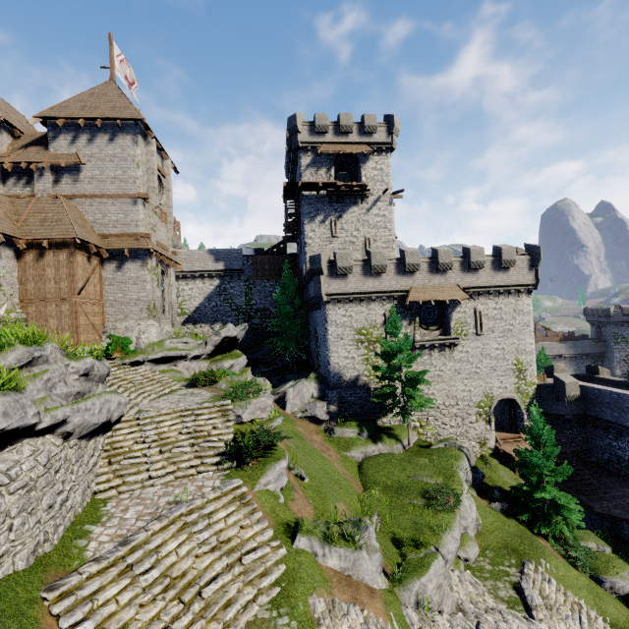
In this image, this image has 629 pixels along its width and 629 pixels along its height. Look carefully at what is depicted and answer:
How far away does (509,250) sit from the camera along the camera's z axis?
28094 mm

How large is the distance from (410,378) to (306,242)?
1718 cm

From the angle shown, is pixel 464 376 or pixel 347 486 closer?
pixel 347 486

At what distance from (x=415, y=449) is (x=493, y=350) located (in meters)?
12.1

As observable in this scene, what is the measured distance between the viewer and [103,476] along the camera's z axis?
11305mm

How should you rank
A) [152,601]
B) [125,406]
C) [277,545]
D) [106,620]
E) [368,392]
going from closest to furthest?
1. [106,620]
2. [152,601]
3. [277,545]
4. [125,406]
5. [368,392]

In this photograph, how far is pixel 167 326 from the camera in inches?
1008

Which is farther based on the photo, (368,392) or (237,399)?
(368,392)

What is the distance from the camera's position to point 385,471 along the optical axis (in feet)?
67.9

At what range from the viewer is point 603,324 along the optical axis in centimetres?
6494

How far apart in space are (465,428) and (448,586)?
1705cm

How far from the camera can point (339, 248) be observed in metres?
32.8

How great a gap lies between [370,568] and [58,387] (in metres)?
11.8

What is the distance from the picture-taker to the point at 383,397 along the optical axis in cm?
2464

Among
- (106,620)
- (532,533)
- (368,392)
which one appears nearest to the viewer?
(106,620)

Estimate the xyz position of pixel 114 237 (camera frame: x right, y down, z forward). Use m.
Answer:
(-14.01, -5.40, 22.03)

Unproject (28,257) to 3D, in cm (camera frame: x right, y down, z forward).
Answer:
(-1682, -333, 1853)

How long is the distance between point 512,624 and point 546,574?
5.54 meters

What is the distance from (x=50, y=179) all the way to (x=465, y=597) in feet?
110

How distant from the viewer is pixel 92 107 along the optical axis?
22.3 metres

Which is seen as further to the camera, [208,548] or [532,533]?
[532,533]

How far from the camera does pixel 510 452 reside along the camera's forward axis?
26.6 meters

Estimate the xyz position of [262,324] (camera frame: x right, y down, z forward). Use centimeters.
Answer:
(-647, 129, 3941)
